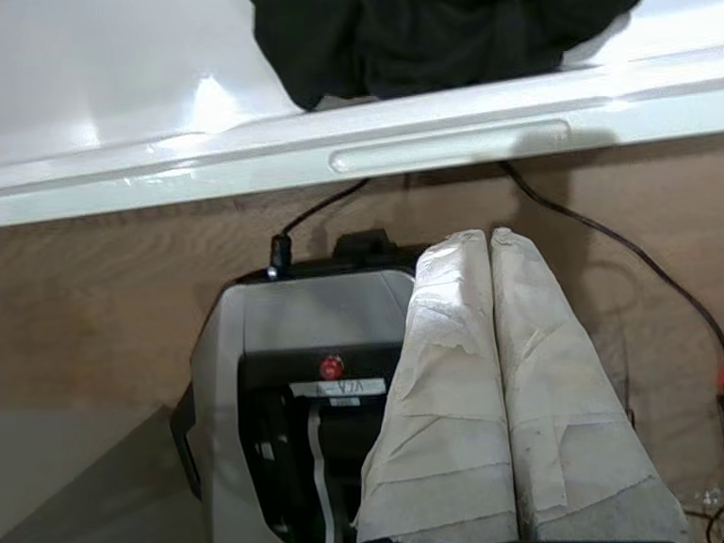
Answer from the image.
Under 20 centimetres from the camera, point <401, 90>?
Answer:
No.
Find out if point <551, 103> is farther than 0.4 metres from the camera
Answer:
No.
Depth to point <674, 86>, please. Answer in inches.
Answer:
10.4 inches.
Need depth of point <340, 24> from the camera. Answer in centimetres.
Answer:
39.5 centimetres.
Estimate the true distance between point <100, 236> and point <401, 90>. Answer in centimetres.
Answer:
89.0 centimetres.
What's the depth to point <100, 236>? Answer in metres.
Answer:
1.125 metres.
